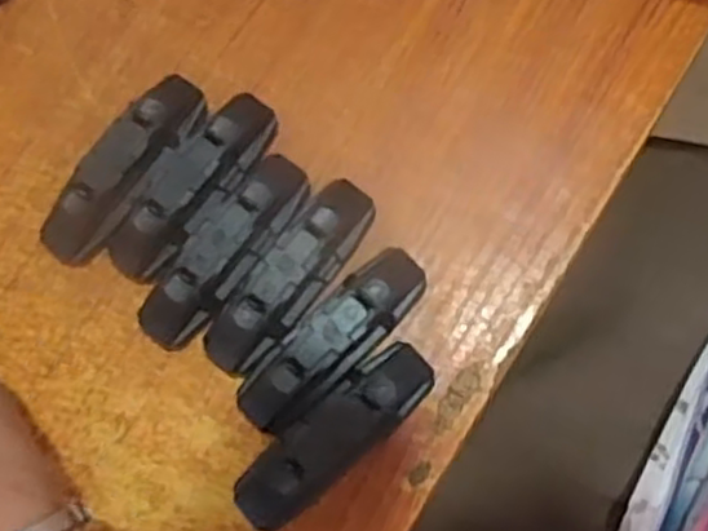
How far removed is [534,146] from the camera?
0.32 m

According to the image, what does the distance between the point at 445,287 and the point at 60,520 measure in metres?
0.14

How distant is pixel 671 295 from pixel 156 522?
0.813ft

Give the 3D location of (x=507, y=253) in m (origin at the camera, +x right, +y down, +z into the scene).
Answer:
(0.053, -0.004, 0.315)

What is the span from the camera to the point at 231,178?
31.6 cm

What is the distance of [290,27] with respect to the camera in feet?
1.09

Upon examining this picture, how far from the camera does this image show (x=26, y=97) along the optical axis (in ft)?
1.09

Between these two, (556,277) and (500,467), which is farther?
(500,467)

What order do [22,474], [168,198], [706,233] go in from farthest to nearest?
1. [706,233]
2. [168,198]
3. [22,474]

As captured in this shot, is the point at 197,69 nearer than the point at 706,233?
Yes

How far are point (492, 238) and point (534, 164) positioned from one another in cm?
3.0

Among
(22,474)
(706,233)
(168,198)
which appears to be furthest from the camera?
(706,233)

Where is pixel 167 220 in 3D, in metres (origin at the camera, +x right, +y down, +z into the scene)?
(-0.061, -0.015, 0.304)

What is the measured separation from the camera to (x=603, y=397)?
420 millimetres

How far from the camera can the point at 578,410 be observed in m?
0.42

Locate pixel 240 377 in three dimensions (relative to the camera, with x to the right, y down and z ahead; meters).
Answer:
(-0.037, 0.037, 0.309)

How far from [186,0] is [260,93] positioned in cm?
4.7

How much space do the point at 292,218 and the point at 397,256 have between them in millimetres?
37

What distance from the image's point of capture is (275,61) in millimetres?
332

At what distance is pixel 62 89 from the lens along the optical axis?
0.33 metres

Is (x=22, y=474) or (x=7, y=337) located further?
(x=7, y=337)

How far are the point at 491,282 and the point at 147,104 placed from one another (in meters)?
0.13

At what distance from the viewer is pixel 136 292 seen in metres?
0.32
